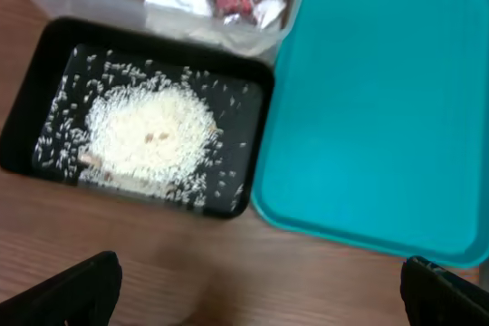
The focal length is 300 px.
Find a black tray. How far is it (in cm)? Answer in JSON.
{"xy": [238, 72], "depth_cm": 36.7}
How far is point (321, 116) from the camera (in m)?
0.38
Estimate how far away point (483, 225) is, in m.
0.36
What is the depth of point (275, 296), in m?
0.33
